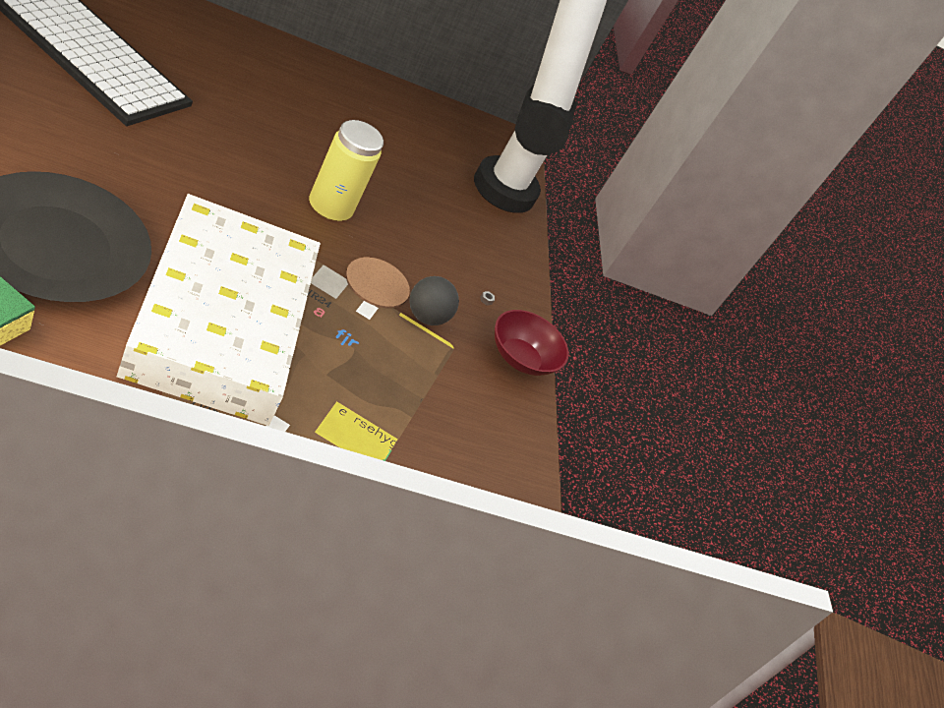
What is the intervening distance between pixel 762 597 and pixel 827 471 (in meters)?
2.233

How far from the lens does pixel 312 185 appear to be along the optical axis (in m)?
1.688

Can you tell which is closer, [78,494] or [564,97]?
[78,494]

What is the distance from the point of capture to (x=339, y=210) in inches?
64.32

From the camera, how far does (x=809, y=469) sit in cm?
295.9

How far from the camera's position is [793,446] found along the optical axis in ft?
9.825

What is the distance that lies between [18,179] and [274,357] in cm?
42.5

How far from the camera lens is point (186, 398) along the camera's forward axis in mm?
1310

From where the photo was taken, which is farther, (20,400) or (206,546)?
(206,546)

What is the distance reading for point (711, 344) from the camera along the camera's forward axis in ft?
10.355

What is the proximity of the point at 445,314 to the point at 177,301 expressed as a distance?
0.391 m

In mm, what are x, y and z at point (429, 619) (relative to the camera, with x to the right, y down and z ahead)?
(-36, 226, 919)

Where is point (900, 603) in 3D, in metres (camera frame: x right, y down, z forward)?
(1.088, 0.634, 2.749)

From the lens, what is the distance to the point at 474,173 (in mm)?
1902

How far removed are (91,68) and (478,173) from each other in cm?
64.1

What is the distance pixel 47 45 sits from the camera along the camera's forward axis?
1620 mm

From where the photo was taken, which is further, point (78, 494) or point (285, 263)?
point (285, 263)
